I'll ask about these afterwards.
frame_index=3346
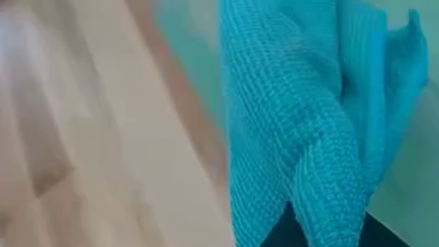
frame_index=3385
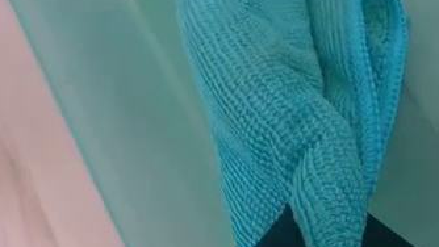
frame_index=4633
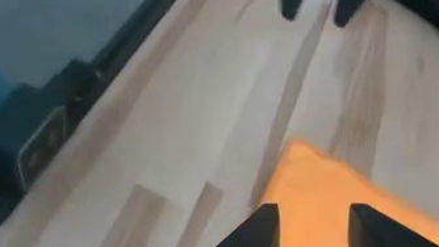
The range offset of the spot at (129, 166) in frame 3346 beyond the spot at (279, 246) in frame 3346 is 221 millimetres.
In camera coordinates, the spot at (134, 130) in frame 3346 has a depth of 305 millimetres.
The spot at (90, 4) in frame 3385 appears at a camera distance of 223 millimetres.
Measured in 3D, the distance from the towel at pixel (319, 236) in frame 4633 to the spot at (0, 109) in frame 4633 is 232 millimetres.
